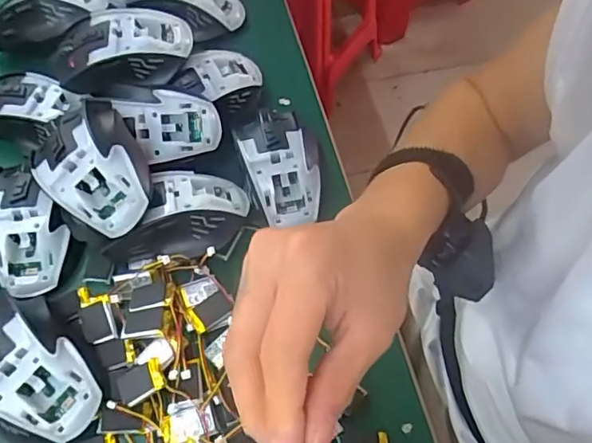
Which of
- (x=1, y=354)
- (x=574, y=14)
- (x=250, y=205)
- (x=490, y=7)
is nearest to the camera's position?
(x=574, y=14)

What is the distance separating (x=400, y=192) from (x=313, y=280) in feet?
0.378

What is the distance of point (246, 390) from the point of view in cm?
22.1

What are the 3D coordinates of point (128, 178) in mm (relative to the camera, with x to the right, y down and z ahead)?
(-113, -29, 374)

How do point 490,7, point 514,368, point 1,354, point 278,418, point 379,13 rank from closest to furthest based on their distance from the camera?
point 278,418 < point 1,354 < point 514,368 < point 379,13 < point 490,7

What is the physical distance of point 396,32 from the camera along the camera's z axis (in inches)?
65.66

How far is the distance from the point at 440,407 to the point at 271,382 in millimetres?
290

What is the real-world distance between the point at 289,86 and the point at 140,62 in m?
0.137

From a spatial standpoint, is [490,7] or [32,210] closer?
[32,210]

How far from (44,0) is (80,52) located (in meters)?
0.087

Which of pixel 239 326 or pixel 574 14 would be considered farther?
pixel 574 14

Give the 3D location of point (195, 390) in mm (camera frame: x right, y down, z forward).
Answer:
(-64, 108, 351)

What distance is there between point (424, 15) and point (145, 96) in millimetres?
1495

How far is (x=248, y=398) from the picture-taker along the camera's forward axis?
220mm

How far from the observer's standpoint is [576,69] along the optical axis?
30.9 centimetres

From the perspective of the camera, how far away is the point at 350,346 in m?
0.237

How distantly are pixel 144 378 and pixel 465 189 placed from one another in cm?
23.7

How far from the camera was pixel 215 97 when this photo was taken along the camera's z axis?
0.456m

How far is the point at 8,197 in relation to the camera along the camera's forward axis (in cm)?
40.3

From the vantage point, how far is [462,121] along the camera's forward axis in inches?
16.12

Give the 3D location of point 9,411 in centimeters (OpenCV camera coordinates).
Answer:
(-17.0, 11.3, 32.9)

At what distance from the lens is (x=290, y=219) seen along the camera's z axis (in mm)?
429

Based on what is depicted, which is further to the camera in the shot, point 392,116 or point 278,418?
point 392,116
